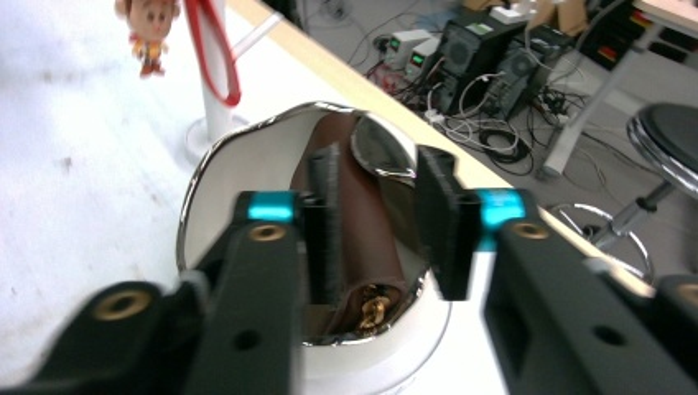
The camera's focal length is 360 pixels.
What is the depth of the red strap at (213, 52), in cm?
20.7
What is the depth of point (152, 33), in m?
0.219
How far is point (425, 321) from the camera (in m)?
0.221
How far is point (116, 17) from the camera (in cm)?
41.3
